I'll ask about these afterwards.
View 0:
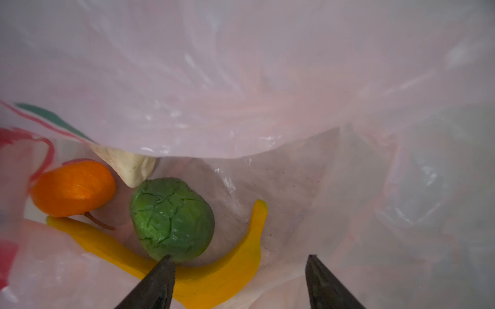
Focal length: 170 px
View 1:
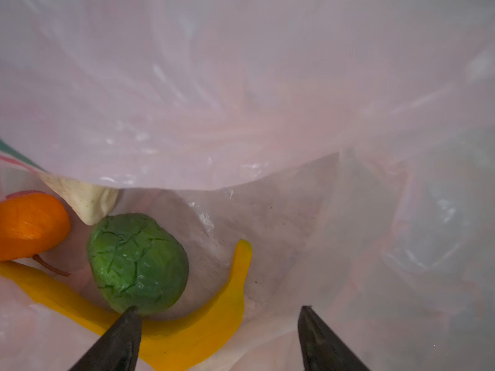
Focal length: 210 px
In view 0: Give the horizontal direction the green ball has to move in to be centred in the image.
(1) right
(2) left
1
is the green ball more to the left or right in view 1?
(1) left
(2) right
1
